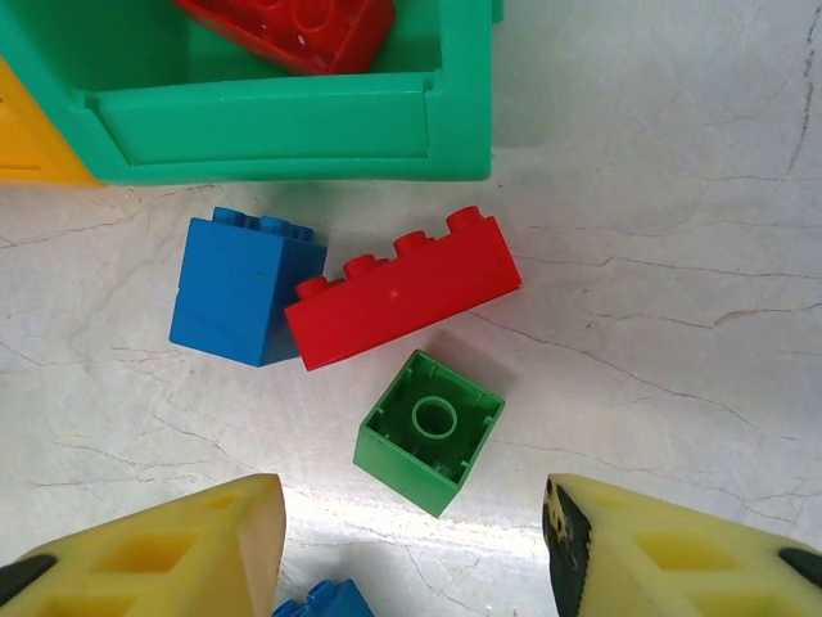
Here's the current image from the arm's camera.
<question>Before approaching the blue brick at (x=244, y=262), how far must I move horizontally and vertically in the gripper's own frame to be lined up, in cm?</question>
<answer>left 4.8, then up 2.1</answer>
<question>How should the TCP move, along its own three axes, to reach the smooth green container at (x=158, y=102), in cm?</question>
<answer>left 6.7, then up 6.3, then forward 7.5</answer>
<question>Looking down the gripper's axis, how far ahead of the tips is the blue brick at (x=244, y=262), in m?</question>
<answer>0.067</answer>
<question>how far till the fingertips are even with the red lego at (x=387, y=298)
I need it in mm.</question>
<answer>54</answer>
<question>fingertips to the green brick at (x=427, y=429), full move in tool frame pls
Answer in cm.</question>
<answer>right 0.5, then down 2.8, then forward 5.4</answer>
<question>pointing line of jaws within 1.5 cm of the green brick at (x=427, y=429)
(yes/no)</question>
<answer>no</answer>
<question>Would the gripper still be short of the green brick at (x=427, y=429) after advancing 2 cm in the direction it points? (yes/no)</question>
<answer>yes</answer>
